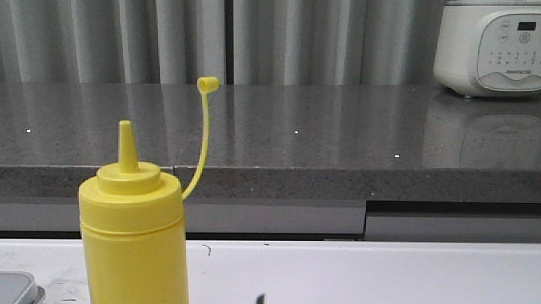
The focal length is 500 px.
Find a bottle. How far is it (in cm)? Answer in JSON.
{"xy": [130, 204], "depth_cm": 27.7}
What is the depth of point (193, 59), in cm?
113.7
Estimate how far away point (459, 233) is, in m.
0.588
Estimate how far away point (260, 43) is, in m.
1.109
